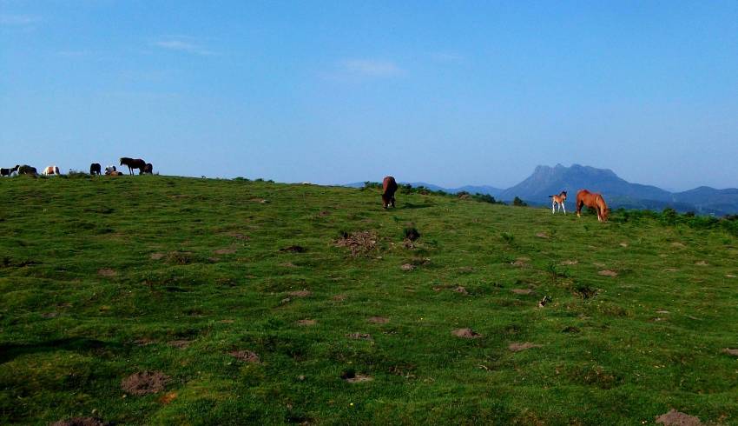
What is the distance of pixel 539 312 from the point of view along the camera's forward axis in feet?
59.7

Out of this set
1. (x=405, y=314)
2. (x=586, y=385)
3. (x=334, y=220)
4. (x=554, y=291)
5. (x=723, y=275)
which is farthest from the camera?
(x=334, y=220)

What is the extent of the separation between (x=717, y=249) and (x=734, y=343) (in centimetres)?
1851

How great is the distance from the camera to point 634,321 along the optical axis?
57.7ft

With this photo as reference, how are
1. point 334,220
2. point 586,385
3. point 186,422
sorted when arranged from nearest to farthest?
1. point 186,422
2. point 586,385
3. point 334,220

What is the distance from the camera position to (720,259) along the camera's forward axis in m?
28.7

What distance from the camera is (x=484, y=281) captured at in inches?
863

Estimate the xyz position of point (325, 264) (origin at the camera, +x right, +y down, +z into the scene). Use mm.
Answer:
(-1845, 2173, 23797)

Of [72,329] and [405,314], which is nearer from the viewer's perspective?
[72,329]

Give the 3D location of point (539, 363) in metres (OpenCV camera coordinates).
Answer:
(4.11, 3.63, 13.62)

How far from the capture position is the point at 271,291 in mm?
19406

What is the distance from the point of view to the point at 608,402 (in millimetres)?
11555

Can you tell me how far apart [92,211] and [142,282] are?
16081 millimetres

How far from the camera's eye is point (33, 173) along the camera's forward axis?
4975 cm

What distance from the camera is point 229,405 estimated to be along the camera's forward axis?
10.8m

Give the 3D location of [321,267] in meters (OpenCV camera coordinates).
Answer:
(-1.96, 2.25, 23.44)

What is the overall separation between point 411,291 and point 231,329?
7.21 m

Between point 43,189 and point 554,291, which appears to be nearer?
point 554,291

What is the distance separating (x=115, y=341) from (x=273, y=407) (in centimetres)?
525

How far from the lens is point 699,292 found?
21.8 meters

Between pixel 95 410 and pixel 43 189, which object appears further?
pixel 43 189

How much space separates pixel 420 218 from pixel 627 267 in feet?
44.8

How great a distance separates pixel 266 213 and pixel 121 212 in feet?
27.7
